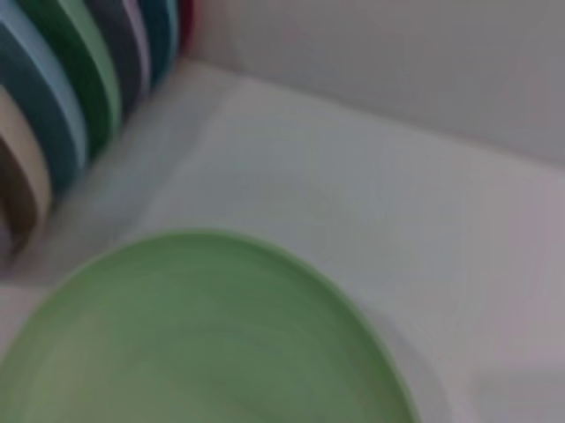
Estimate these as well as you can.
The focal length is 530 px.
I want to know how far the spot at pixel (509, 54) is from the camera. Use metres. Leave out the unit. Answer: 0.339
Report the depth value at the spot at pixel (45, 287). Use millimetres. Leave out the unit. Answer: 326
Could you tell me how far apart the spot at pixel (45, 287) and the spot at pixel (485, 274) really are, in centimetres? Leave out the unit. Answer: 26.4
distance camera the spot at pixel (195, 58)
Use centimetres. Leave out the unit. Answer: 43.2
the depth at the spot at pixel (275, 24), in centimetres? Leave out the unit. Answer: 38.2
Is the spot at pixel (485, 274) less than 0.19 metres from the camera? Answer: no
